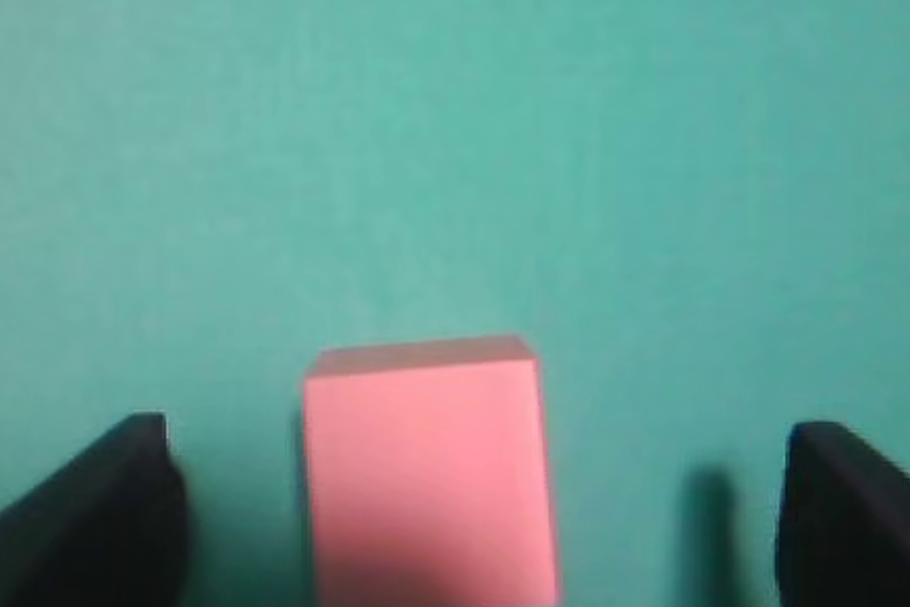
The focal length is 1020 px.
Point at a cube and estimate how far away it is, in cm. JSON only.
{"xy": [431, 483], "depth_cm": 12.5}
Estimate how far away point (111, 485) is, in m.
0.097
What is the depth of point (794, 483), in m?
0.113
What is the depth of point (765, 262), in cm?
16.0
